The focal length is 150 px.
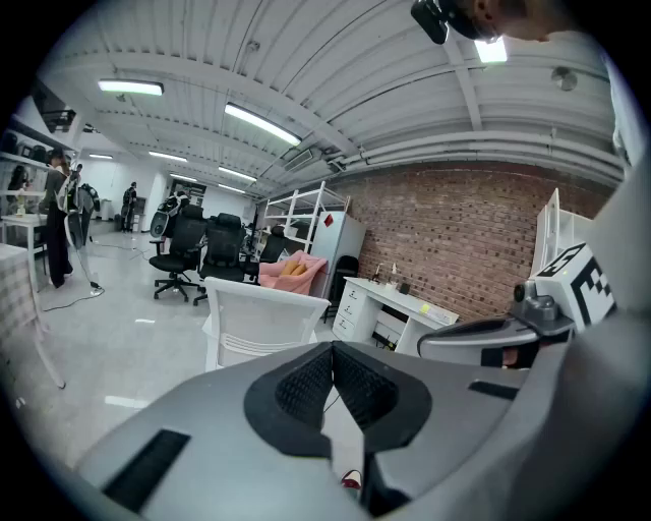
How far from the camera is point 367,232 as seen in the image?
7.727ft

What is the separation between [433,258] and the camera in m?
1.59

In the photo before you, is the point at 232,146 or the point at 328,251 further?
the point at 232,146

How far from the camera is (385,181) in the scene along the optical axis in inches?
86.67

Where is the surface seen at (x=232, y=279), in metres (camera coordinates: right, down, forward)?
(-1.065, 0.185, 1.534)

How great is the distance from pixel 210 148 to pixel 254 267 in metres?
3.99

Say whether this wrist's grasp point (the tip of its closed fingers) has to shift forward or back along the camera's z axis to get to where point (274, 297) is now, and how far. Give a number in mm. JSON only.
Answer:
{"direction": "forward", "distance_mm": 380}

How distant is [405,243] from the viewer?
74.00 inches

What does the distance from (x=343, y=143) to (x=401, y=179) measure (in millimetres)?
1141

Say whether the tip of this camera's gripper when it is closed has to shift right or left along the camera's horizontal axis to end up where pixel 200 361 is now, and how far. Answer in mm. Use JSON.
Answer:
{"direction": "left", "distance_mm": 983}

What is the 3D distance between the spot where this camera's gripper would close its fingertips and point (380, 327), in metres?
2.08

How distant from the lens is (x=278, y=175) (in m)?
4.61

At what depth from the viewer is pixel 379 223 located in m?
2.21

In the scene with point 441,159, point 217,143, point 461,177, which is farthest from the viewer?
point 217,143

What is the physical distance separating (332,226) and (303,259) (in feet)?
2.08

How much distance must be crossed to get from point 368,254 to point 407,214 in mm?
806

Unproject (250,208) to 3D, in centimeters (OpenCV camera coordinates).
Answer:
(-303.2, -212.4, 542.1)

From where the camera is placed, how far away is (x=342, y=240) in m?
2.01

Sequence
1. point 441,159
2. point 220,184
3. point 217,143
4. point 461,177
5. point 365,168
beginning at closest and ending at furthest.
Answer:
point 461,177 < point 441,159 < point 365,168 < point 217,143 < point 220,184

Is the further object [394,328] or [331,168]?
[331,168]

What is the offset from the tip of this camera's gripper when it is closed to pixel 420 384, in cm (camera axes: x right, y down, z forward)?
(3.6, 0.6, -5.4)

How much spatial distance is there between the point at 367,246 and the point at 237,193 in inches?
206.90

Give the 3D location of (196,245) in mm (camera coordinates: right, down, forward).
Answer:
(-1456, -187, 1388)

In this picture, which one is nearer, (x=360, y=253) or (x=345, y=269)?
(x=345, y=269)

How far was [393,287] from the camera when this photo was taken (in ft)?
5.79

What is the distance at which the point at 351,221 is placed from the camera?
203.7 cm

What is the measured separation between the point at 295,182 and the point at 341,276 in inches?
153.64
